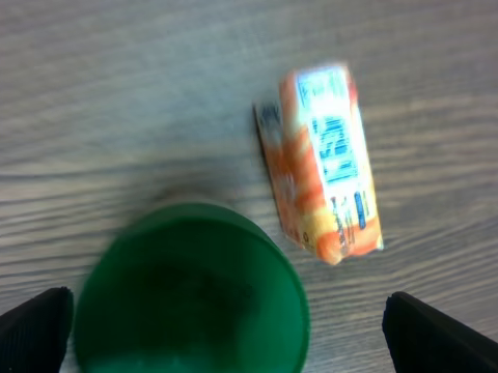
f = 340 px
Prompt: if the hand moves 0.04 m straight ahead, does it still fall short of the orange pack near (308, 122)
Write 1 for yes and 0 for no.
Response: 1

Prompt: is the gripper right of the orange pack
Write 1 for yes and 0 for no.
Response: 0

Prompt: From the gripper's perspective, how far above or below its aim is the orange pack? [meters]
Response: You need 0.040 m up.

